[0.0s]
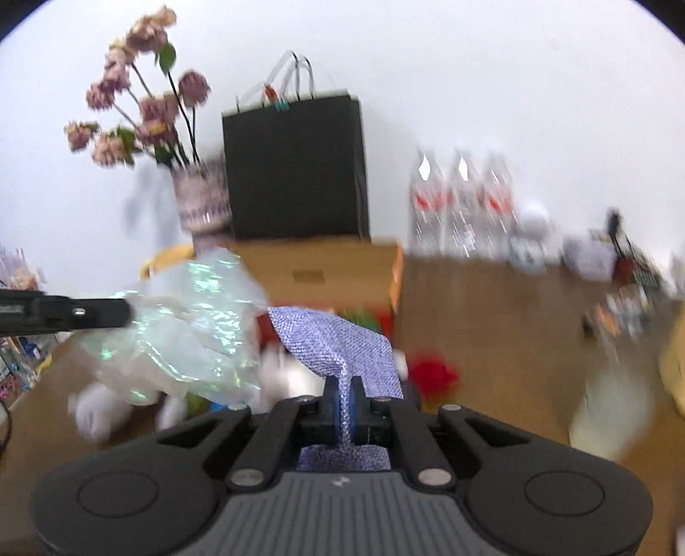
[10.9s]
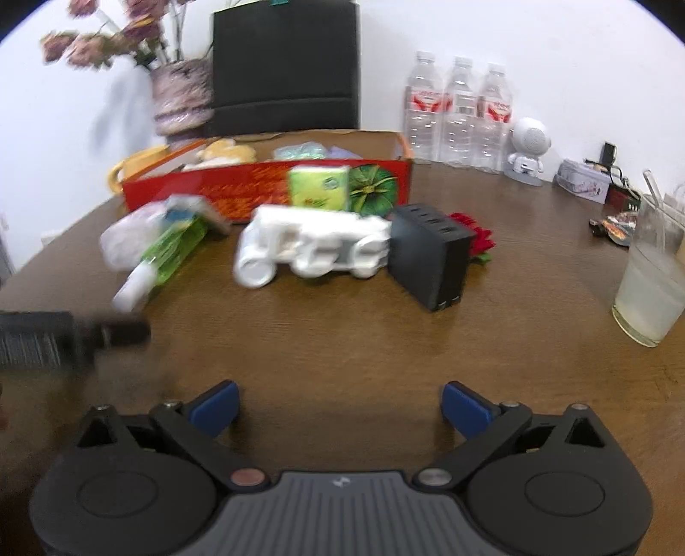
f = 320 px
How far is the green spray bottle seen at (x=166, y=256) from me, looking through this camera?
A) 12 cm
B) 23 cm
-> B
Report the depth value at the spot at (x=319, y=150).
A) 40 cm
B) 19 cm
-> A
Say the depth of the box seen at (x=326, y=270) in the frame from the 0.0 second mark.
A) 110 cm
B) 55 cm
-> B
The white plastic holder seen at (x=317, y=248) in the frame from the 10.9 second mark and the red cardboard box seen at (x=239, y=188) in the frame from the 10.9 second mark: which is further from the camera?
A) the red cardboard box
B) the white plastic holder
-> A
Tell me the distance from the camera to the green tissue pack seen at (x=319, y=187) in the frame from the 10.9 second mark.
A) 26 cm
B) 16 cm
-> A
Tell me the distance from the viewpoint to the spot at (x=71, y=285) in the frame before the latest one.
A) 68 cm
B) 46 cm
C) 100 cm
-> C
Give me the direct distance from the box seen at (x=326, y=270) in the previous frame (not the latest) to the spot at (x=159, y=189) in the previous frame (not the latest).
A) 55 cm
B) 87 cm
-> A
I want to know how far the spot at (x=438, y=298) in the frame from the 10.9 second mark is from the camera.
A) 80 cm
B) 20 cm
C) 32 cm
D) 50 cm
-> B
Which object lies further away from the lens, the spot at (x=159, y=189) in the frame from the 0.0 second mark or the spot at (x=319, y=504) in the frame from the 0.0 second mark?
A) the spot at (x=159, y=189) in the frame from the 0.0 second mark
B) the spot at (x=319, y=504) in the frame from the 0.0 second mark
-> A
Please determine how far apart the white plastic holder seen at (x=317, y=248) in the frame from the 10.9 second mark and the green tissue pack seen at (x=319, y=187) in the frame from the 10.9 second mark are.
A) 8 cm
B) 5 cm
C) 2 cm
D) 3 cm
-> A
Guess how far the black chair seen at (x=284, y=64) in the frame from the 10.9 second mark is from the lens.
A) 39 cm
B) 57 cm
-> A
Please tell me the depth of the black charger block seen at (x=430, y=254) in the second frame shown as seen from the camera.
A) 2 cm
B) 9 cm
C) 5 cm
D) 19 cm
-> D
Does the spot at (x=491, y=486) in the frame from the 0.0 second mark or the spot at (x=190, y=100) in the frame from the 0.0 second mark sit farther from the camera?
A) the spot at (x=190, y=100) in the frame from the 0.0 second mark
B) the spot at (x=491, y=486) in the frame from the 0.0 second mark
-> A
